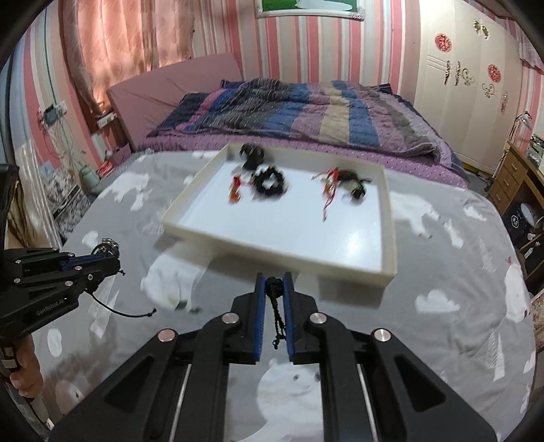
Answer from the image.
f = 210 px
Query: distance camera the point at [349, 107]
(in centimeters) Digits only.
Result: 133.0
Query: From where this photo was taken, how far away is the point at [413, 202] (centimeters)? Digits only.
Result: 32.8
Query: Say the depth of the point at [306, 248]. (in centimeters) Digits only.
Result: 28.1
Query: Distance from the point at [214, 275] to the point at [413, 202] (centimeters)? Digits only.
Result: 36.4
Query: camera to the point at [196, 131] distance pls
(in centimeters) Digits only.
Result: 122.9
